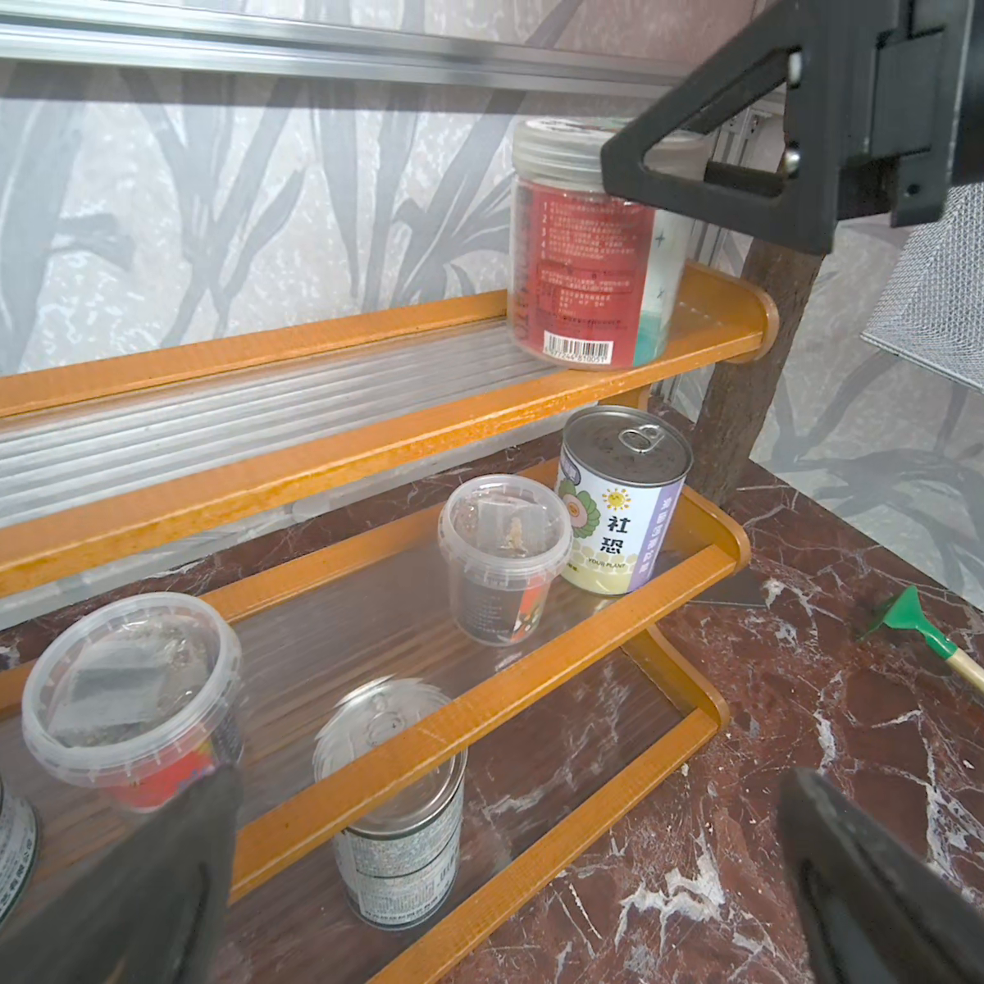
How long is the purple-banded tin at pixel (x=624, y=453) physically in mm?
109 millimetres
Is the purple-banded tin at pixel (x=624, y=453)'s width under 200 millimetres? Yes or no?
Yes
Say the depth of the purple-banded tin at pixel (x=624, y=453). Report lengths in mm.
317 millimetres
